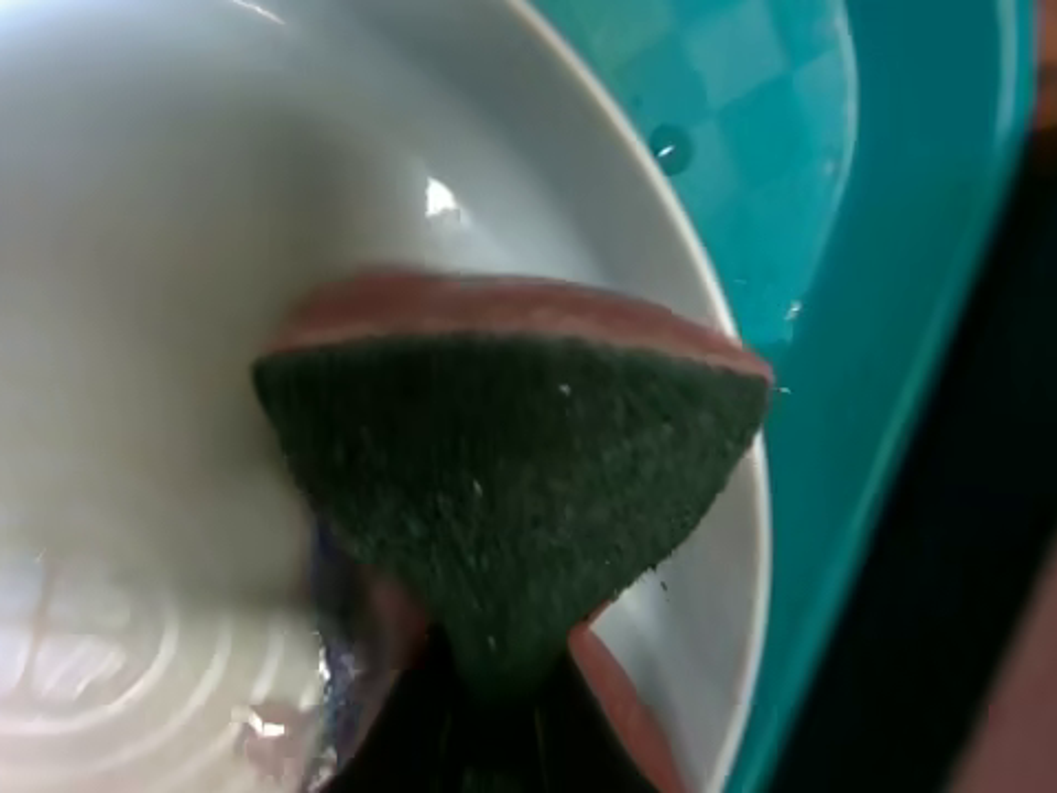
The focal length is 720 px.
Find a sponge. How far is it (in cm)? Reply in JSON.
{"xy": [518, 419], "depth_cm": 6.9}
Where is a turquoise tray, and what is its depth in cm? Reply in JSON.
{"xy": [831, 113], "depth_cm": 10.1}
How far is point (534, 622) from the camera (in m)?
0.07
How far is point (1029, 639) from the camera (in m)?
0.08
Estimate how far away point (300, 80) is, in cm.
8.5
